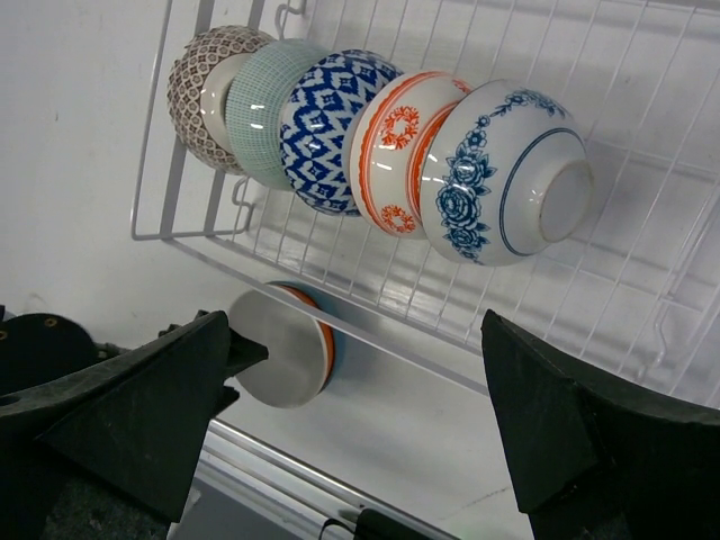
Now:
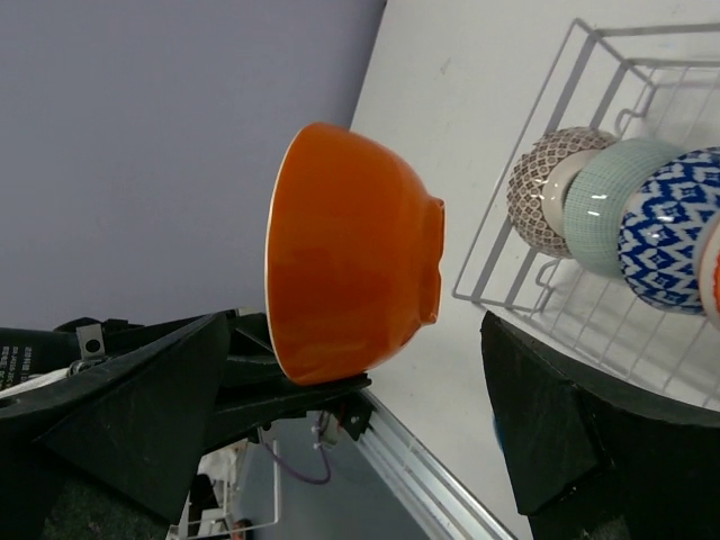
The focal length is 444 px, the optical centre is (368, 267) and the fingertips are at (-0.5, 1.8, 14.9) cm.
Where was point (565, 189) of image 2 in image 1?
[222, 101]
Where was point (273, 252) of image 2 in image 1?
out of view
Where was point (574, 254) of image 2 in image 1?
[248, 173]
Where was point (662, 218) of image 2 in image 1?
[311, 129]
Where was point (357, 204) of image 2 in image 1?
out of view
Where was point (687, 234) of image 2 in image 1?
[334, 143]
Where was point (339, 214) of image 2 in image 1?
out of view
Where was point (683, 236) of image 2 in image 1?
[330, 146]
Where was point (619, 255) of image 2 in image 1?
[285, 170]
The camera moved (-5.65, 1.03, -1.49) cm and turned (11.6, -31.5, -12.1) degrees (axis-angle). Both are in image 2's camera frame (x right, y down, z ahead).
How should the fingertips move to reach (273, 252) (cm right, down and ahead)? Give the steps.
Match in image 1: out of view, so can't triangulate
Estimated depth ≈ 14.7 cm
Right of the camera = (x - centre x) × depth / focal length = (273 - 368) × 14.7 / 444 = -3.1 cm
Down from the camera = (y - centre y) × depth / focal length = (252 - 267) × 14.7 / 444 = -0.5 cm
Offset = (right, down, depth) - fingertips = (-3.1, -0.5, 14.7) - (-0.5, 1.8, 14.9) = (-2.6, -2.3, -0.2) cm
Between the fingers? no
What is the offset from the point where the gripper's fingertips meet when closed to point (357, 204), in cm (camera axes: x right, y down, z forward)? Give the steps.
Match in image 1: out of view, so can't triangulate
Estimated depth ≈ 15.6 cm
Right of the camera = (x - centre x) × depth / focal length = (357 - 368) × 15.6 / 444 = -0.4 cm
Down from the camera = (y - centre y) × depth / focal length = (204 - 267) × 15.6 / 444 = -2.2 cm
Offset = (right, down, depth) - fingertips = (-0.4, -2.2, 15.6) - (-0.5, 1.8, 14.9) = (0.1, -4.0, 0.7) cm
Between the fingers? no
